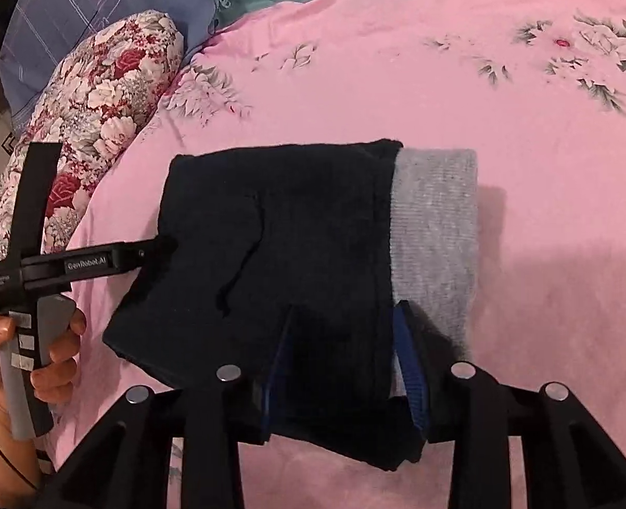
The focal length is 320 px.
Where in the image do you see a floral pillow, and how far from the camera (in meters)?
[108,99], 0.450 meters

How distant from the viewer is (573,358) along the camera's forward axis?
0.11m

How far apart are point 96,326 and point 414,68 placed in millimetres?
417

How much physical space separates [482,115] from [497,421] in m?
0.23

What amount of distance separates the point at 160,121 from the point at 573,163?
0.56 m

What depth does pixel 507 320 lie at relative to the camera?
0.436ft

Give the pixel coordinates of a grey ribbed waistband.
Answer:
(435, 230)

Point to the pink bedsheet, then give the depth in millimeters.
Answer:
(560, 256), 133 millimeters

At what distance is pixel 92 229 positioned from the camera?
40.5 cm

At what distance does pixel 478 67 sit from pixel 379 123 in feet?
0.38

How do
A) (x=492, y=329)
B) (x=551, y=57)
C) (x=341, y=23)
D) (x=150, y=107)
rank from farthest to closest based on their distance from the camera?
1. (x=150, y=107)
2. (x=341, y=23)
3. (x=551, y=57)
4. (x=492, y=329)

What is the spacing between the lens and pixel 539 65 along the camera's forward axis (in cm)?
20.0

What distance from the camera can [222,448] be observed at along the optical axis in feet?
0.18

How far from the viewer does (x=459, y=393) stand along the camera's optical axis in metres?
0.07

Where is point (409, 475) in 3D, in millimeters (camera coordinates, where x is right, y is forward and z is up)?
(40, 114, -101)

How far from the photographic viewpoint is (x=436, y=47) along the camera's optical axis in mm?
264

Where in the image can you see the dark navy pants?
[290, 246]

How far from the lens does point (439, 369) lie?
78 mm

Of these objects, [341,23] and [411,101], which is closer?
[411,101]

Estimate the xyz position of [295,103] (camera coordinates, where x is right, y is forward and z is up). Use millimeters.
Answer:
(-21, 312, 158)

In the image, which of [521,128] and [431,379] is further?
[521,128]
